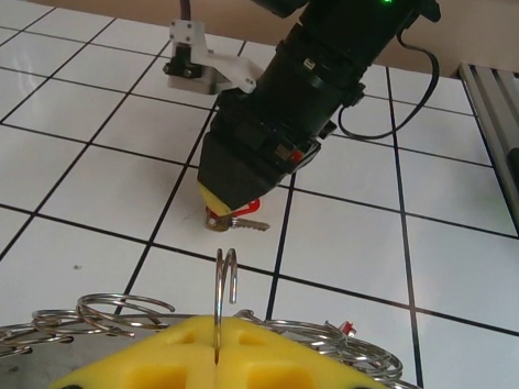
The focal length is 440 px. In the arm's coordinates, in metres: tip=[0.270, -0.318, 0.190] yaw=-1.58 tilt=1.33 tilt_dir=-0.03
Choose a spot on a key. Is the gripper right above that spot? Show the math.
Key: at (246, 225)
Spot straight below the gripper: below the picture
Gap right in the picture ~ 0.037 m
Gap up in the picture ~ 0.201 m
Picture right, in the arm's axes = (cos(yaw), sin(yaw)) = (cos(-1.58), sin(-1.58)) = (-0.009, -1.000)
Picture up, in the arm's axes = (-sin(yaw), cos(yaw)) = (1.000, -0.009)
Move = gap right * picture right + gap up * picture up = 0.037 * (-0.009, -1.000) + 0.201 * (1.000, -0.009) = (0.201, -0.039) m
Target = tip + move = (0.270, -0.318) + (0.201, -0.039) = (0.471, -0.357) m
Distance to move = sqrt(0.201**2 + (-0.039)**2) = 0.205 m
Lined up (within 0.02 m)? 0.205 >= 0.02, so no
